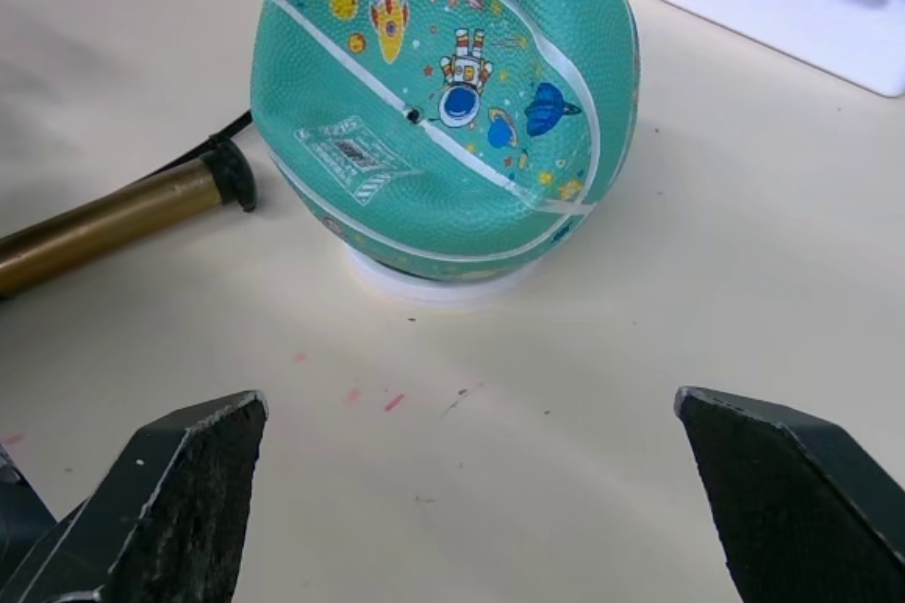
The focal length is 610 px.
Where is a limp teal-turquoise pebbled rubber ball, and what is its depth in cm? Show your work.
Pixel: (452, 133)
Opposite edges: (266, 140), (629, 140)
Span in pixels = 629 - 266 = 363 px
Real span ≈ 15.7 cm
Distance = focal length · real span / span in pixels = 610 · 15.7 / 363 = 26.4 cm
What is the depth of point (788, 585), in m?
0.073
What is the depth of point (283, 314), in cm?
31.2
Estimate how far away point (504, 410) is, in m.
0.273
